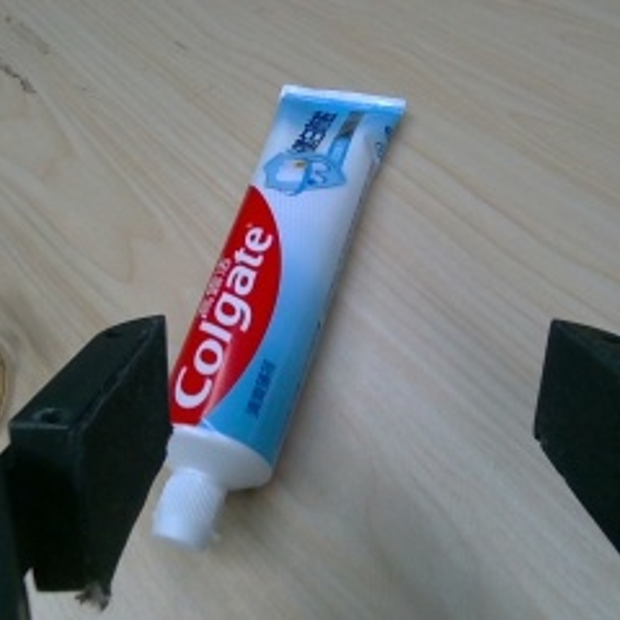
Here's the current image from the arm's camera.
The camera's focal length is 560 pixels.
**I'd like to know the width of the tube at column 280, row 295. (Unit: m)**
Roughly 0.039 m.

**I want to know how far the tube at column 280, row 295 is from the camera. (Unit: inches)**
Roughly 7.0 in.

